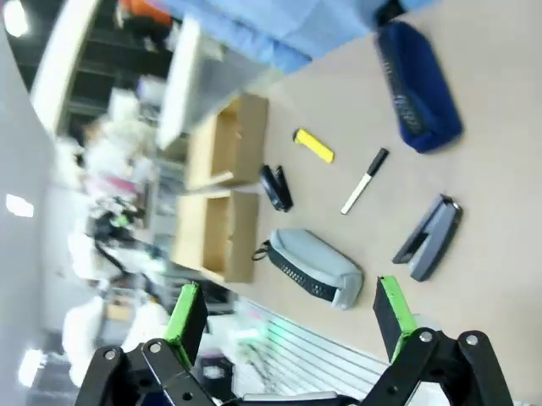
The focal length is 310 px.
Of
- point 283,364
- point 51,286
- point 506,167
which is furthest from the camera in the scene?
point 51,286

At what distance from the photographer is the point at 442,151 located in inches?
15.22

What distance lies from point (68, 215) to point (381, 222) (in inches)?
225.31

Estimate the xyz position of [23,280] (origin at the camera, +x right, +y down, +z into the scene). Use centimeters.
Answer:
(-355.9, 101.1, 333.8)

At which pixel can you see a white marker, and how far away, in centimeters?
(364, 181), 50.5 centimeters

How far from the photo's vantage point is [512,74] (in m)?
0.29

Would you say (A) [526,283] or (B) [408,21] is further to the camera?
(B) [408,21]

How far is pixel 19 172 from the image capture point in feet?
10.26

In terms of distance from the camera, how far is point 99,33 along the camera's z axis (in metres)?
4.95

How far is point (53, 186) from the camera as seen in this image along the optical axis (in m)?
4.62

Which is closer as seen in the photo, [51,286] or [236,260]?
[236,260]

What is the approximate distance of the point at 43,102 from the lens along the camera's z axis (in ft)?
14.49

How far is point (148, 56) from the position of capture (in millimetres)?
5641

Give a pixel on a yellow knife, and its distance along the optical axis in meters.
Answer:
(313,146), 0.631 meters

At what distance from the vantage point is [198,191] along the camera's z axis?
1199mm

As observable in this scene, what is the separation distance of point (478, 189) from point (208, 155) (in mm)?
779

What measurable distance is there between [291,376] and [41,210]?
18.076ft

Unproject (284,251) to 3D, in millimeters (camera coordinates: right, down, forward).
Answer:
(24, 75, 551)

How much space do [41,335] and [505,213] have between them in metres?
5.95
